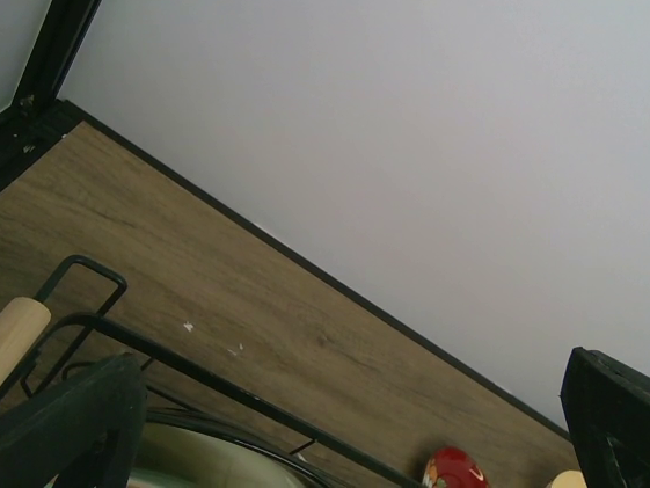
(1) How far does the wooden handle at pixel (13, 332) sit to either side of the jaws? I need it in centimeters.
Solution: 14.6 centimetres to the left
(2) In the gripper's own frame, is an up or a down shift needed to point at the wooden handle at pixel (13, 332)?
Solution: down
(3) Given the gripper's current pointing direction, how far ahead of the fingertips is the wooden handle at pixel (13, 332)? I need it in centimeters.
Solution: 8.2 centimetres
